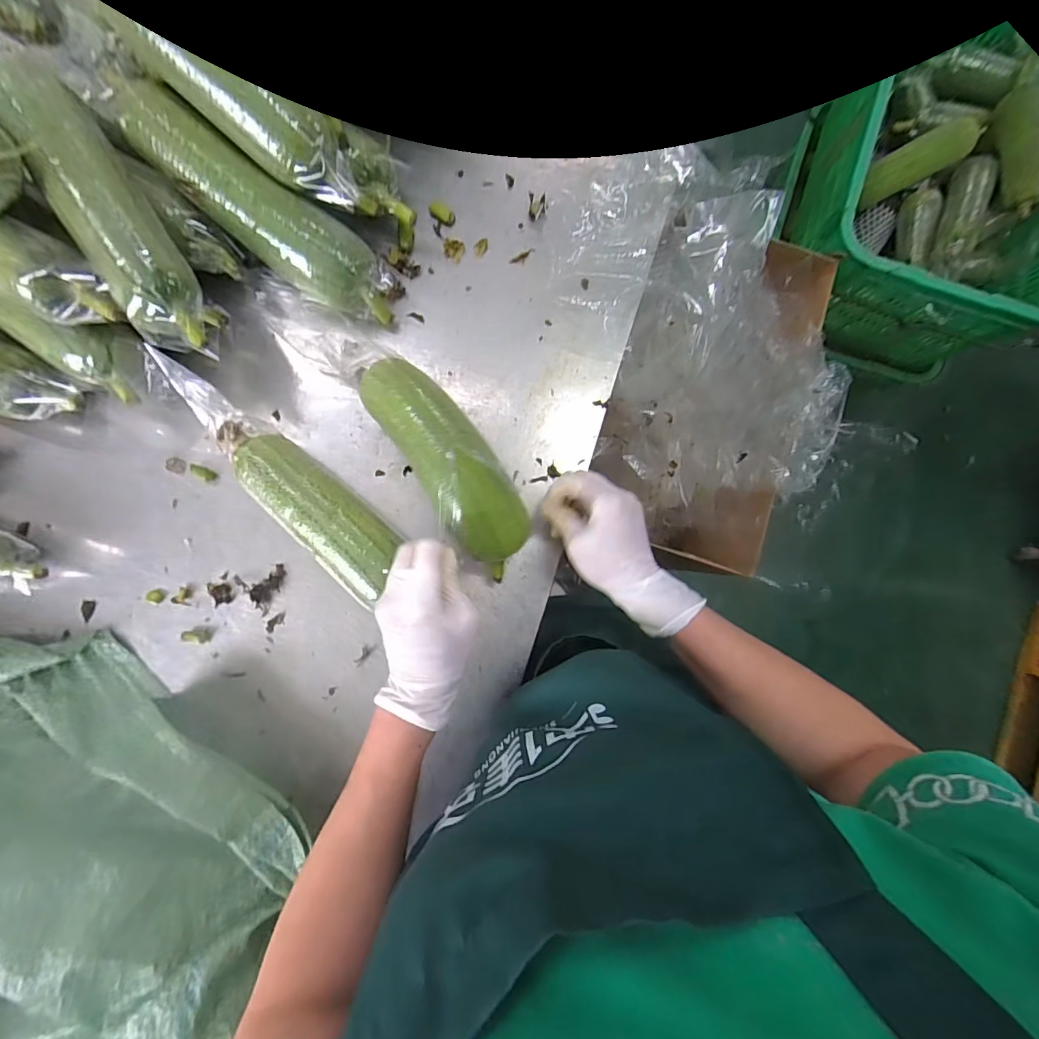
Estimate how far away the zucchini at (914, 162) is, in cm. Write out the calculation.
Opposite edges: (861, 191), (985, 126)
Real size ~ 23.3 cm
Size in the image = sqrt((985 - 861)**2 + (191 - 126)**2) = 140 px
Focal length ~ 480 px
Depth = focal length * real size / size in the image = 480 * 23.3 / 140 = 79.9 cm
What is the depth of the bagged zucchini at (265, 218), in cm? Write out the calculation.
Opposite edges: (111, 98), (391, 311)
Real size ~ 30.1 cm
Size in the image = sqrt((391 - 111)**2 + (311 - 98)**2) = 352 px
Depth = focal length * real size / size in the image = 480 * 30.1 / 352 = 41.0 cm
